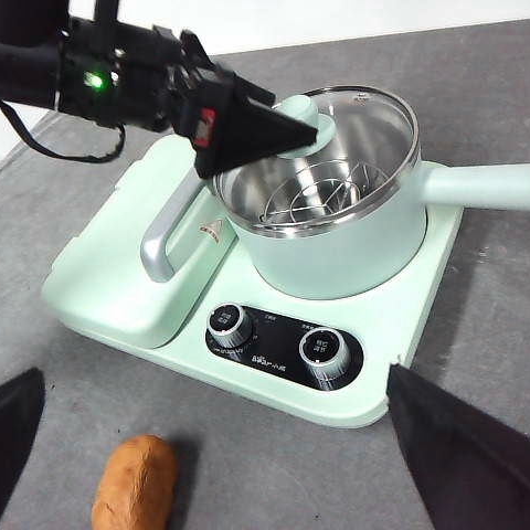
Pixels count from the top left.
Is the potato near (134,494) less than 500 mm from where the fingers end? True or false?
true
Ignoring left-right and up-down, how far ahead of the fingers along the tool axis is the curved silver handle near (154,247)?
about 298 mm
Does the curved silver handle near (154,247) appear on the right-hand side relative to the gripper? True or false?
false
